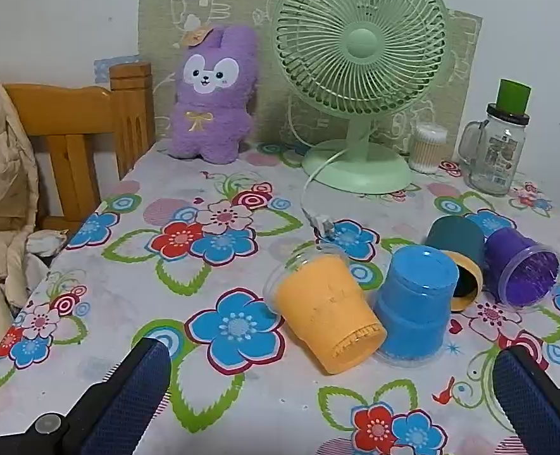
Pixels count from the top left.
> Camera-wise, the orange cup at <326, 315> or the green lid at <512, 97>, which is closer? Answer in a sentence.
Between the orange cup at <326, 315> and the green lid at <512, 97>, the one closer to the camera is the orange cup.
> Relative to the green desk fan at <359, 66>, how far back does the purple plush at <211, 99> sit? Answer in a sentence.
The depth of the purple plush at <211, 99> minus the depth of the green desk fan at <359, 66> comes out to 6 in.
> Give me the depth of the floral cloth at <261, 453>. Answer in a sentence.
The floral cloth at <261, 453> appears at a camera distance of 9 in.
> Which is more close to camera, the spot at <472, 261> or the blue cup at <417, 302>? Answer in a sentence.
Between the spot at <472, 261> and the blue cup at <417, 302>, the one more in the foreground is the blue cup at <417, 302>.
